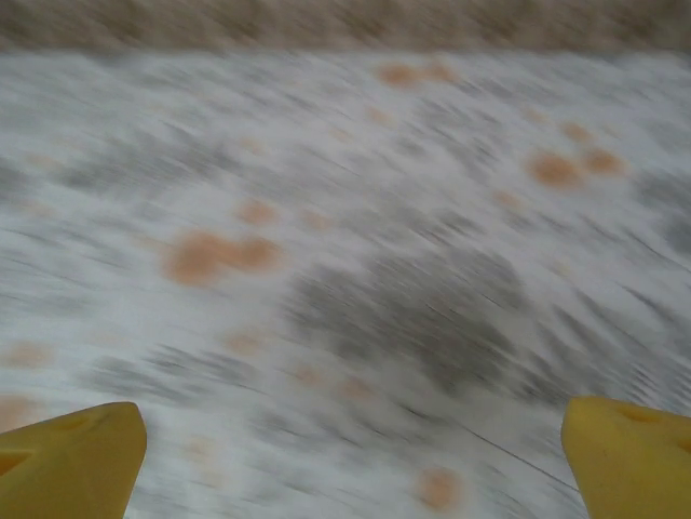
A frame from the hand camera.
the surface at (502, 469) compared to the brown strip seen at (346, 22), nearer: the surface at (502, 469)
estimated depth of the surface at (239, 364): 25.4 centimeters
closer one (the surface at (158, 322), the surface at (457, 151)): the surface at (158, 322)
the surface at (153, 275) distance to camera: 29.4 centimeters
